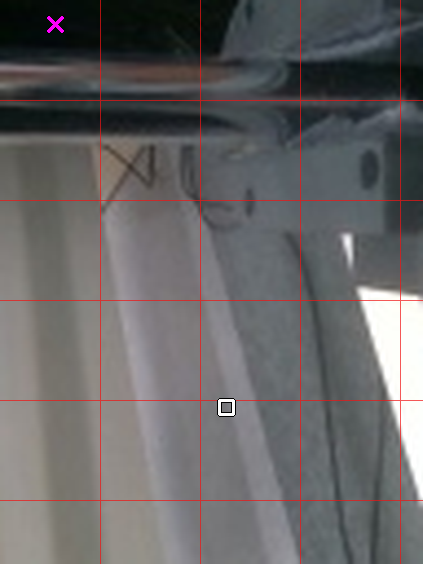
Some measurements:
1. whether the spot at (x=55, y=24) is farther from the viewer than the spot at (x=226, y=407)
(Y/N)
N
